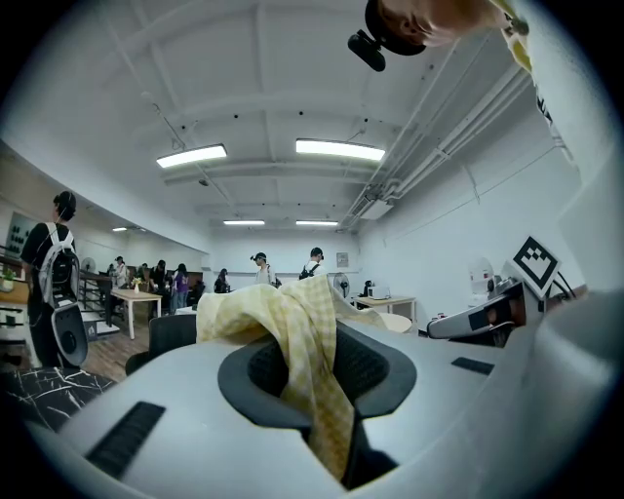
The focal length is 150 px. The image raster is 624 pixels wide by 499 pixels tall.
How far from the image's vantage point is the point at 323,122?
2.265m

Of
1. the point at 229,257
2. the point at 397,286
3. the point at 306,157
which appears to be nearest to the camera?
the point at 306,157

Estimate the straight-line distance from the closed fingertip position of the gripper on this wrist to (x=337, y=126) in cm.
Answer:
328.2

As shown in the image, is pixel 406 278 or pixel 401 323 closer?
pixel 401 323

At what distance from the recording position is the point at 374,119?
6.925 feet

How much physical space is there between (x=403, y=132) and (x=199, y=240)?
654.2cm

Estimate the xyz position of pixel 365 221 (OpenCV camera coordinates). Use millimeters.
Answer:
(2251, -1046, 5953)

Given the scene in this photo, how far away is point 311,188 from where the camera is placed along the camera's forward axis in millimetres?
4077

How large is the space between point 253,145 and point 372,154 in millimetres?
2386

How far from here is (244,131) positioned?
228.8 cm

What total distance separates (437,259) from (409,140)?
2.518 meters

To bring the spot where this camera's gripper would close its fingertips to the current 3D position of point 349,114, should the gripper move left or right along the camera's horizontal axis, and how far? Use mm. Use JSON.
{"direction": "right", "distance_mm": 675}

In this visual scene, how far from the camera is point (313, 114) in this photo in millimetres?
2106

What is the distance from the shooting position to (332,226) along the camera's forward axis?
20.026 ft

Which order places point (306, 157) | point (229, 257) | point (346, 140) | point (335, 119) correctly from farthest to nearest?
point (229, 257)
point (306, 157)
point (346, 140)
point (335, 119)

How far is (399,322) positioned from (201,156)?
3.397 m

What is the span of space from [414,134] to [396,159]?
71.7 cm

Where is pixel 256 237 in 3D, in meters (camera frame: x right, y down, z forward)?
(-2.291, -0.385, 5.950)

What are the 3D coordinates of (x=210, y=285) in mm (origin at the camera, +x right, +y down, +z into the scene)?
(-4187, 1598, 5285)

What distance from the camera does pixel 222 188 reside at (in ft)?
12.376

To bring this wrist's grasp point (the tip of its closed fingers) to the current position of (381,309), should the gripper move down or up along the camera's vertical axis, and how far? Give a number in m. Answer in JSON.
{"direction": "down", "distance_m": 2.084}

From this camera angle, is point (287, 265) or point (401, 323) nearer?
point (401, 323)

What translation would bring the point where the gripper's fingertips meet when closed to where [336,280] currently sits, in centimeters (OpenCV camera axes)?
(88.6, 114.5, 499.5)

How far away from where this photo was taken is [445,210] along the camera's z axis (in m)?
2.213

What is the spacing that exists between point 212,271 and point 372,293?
235.23 inches

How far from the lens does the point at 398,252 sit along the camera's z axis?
376.5 centimetres

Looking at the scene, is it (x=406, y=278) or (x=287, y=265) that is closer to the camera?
(x=406, y=278)
